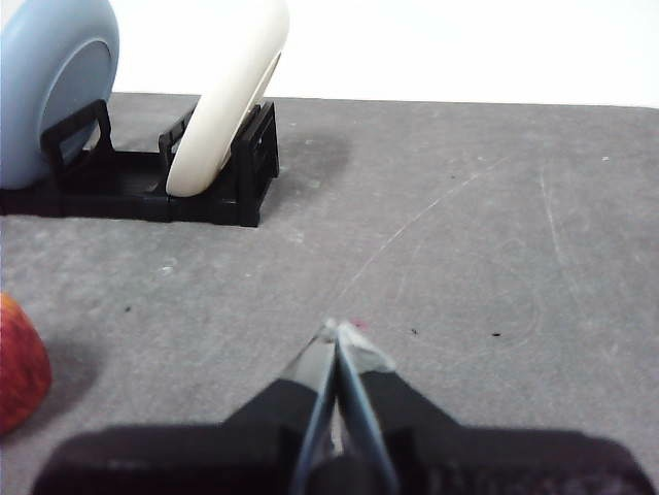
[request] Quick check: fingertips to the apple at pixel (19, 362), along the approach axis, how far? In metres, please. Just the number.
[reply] 0.078
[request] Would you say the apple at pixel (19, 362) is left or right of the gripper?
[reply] left
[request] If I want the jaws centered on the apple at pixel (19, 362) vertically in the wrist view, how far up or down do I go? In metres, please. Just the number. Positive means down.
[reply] +0.064
